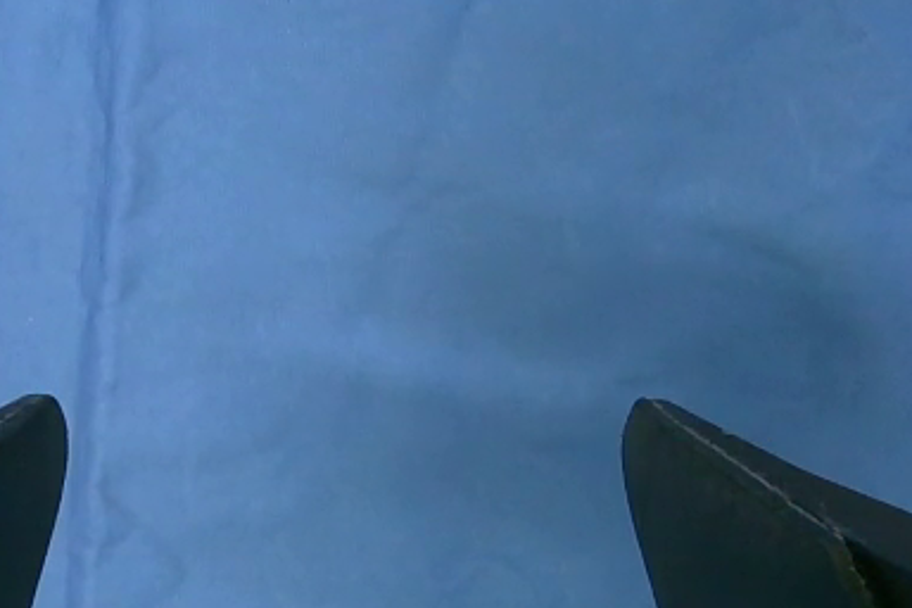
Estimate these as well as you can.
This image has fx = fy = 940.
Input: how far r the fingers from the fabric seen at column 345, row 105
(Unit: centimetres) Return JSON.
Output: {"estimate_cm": 12}
